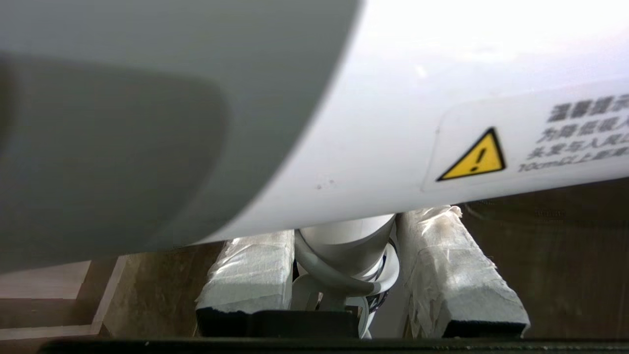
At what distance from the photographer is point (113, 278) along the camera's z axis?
584 mm

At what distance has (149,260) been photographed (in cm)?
73.4

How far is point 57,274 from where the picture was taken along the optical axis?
0.607 m
